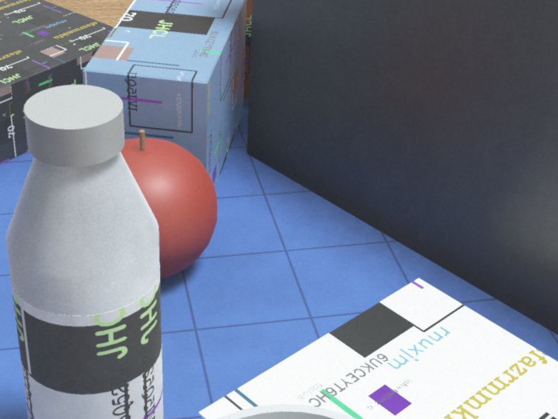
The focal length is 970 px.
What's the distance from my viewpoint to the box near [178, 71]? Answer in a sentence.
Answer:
Its depth is about 49.5 cm.
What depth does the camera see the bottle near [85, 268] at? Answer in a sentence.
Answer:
The bottle near [85, 268] sits about 30.3 cm away.
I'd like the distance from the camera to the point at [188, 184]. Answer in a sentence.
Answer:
The point at [188, 184] sits about 45.0 cm away.
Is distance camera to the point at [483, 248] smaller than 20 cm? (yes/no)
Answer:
no
